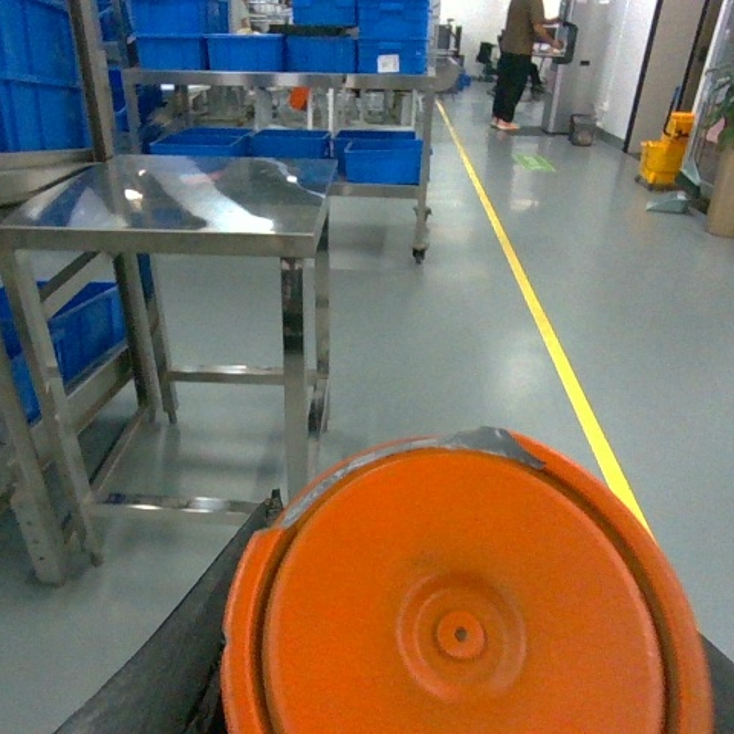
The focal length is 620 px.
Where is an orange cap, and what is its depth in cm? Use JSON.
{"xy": [457, 581], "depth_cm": 6.7}
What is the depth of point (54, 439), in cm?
120.1
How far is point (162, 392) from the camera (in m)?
1.80
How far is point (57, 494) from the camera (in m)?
1.44
